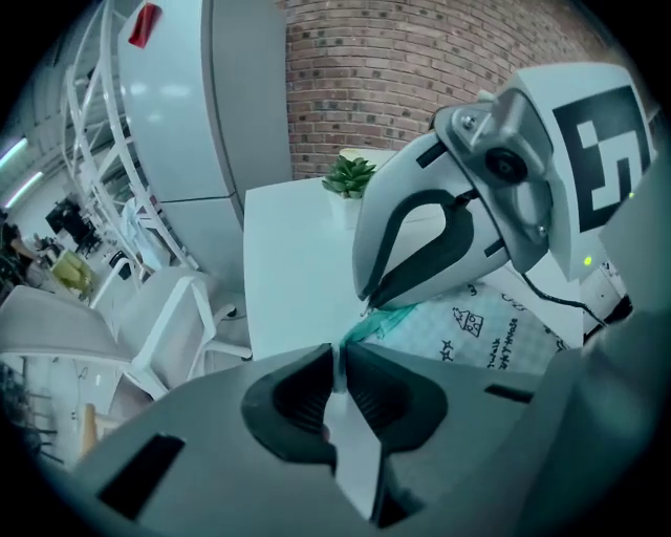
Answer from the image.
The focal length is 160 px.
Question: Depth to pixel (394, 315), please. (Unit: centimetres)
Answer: 11.7 centimetres.

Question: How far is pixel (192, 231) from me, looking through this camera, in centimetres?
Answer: 58.5 centimetres.

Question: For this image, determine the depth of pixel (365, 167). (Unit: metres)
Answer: 0.169 metres.

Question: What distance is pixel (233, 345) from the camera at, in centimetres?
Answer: 68.4 centimetres.

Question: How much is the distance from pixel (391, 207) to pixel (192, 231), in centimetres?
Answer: 88.3 centimetres.

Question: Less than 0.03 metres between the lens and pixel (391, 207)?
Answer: No.

